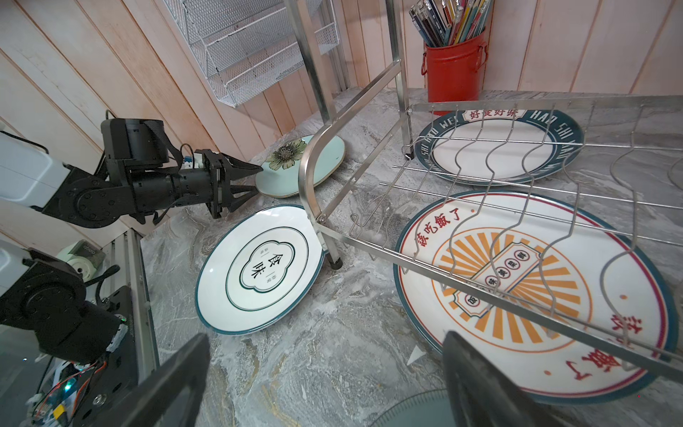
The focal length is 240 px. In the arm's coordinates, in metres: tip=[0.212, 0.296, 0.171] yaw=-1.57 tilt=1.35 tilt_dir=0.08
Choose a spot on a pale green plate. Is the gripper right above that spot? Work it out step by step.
Pale green plate: pixel (276, 181)
Where the gripper would land: below the image
Offset right in the image ≈ -0.154 m
Offset up in the image ≈ 0.387 m
Image right, in the arm's axes = (cos(yaw), sin(yaw)) = (cos(-1.57), sin(-1.57)) = (0.001, -1.000)
Image up, in the arm's axes = (-sin(yaw), cos(yaw)) = (1.000, 0.001)
Move = offset right × image right + offset up × image up = -0.154 × (0.001, -1.000) + 0.387 × (1.000, 0.001) = (0.387, 0.154) m
Goal = tip + move = (0.212, 0.296) + (0.387, 0.154) = (0.599, 0.450) m
Length of the move = √(0.387² + 0.154²) = 0.417 m
Lined up (within 0.02 m)? 0.417 ≥ 0.02, so no
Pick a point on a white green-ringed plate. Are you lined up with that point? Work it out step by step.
White green-ringed plate: pixel (437, 150)
Where the gripper would land: below the image
Offset right in the image ≈ 0.153 m
Offset up in the image ≈ 0.316 m
Image right, in the arm's axes = (cos(yaw), sin(yaw)) = (cos(-1.57), sin(-1.57)) = (0.001, -1.000)
Image up, in the arm's axes = (-sin(yaw), cos(yaw)) = (1.000, 0.001)
Move = offset right × image right + offset up × image up = 0.153 × (0.001, -1.000) + 0.316 × (1.000, 0.001) = (0.316, -0.153) m
Goal = tip + move = (0.212, 0.296) + (0.316, -0.153) = (0.528, 0.143) m
Length of the move = √(0.316² + (-0.153)²) = 0.351 m
Lined up (within 0.02 m)? 0.351 ≥ 0.02, so no
